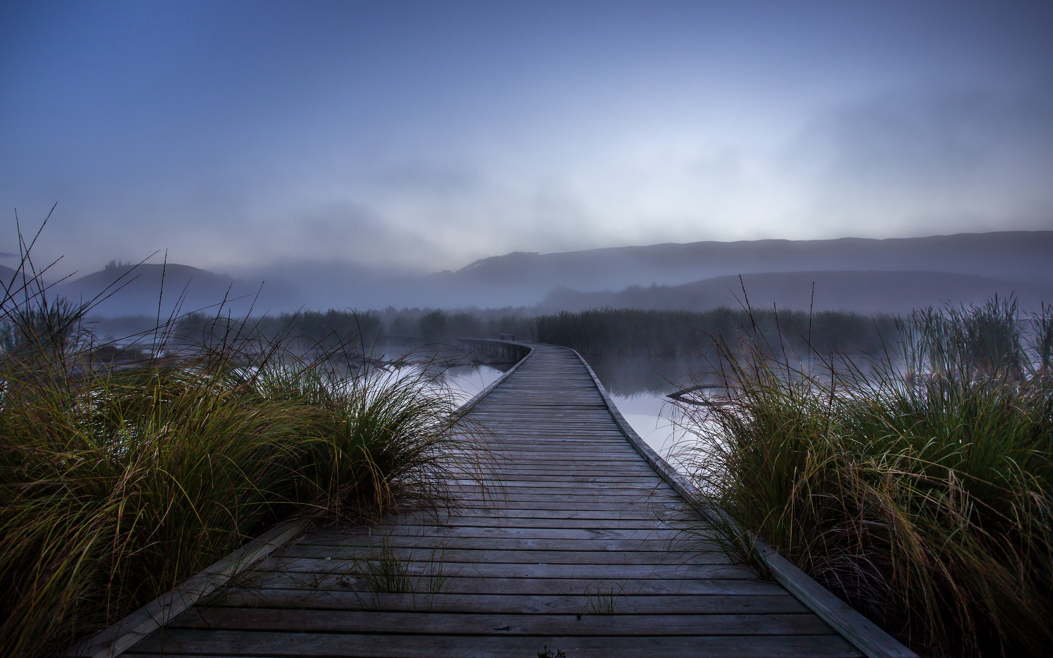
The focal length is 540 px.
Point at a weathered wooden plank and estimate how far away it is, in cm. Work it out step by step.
Position in the image: (496, 624)
Endpoints: (175, 624), (828, 630)
Span in the image = sqrt((828 - 175)^2 + (630 - 624)^2) = 653 px
Real span ≈ 140.0 cm
Distance from the camera = focal length * real span / span in the image = 540 * 140.0 / 653 = 115.8 cm
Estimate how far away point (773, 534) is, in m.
1.29
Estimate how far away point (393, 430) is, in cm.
148.7
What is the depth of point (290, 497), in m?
1.43
